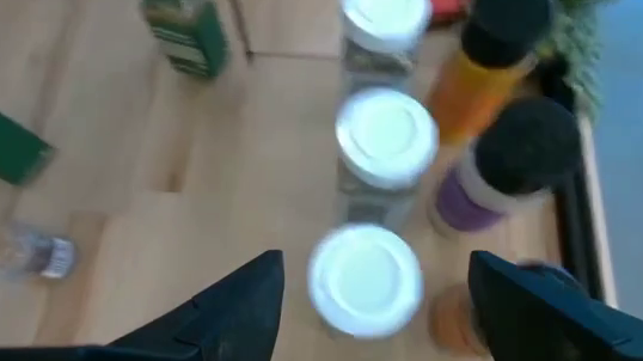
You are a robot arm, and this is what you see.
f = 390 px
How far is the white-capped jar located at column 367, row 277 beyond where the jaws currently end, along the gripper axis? roughly 2 cm
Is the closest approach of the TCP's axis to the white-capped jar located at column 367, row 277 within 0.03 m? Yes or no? yes
